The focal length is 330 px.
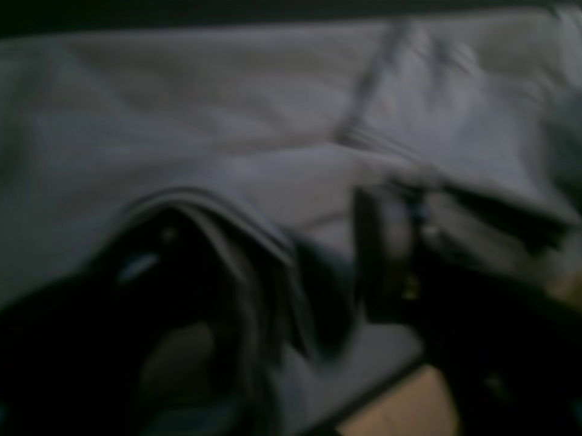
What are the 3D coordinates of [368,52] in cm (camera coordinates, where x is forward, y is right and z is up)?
(17.0, 4.0, 8.5)

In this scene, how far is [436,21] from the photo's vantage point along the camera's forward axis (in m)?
0.187

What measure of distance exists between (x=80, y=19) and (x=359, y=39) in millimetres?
123

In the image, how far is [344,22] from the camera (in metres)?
0.166

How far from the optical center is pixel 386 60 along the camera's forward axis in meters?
0.173

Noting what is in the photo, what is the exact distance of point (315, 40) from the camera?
0.522 feet

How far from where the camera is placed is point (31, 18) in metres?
0.117

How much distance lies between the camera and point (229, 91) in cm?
14.3

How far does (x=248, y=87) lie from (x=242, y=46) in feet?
0.057

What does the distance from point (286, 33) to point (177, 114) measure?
2.52 inches

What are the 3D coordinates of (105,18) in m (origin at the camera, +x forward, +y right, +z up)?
(0.125, -0.071, 0.076)

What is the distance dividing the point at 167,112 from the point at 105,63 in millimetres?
28

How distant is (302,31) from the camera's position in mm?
157

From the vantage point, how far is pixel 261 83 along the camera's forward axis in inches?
5.85

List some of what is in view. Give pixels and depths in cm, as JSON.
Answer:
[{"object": "T-shirt", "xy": [200, 91], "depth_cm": 13.9}]
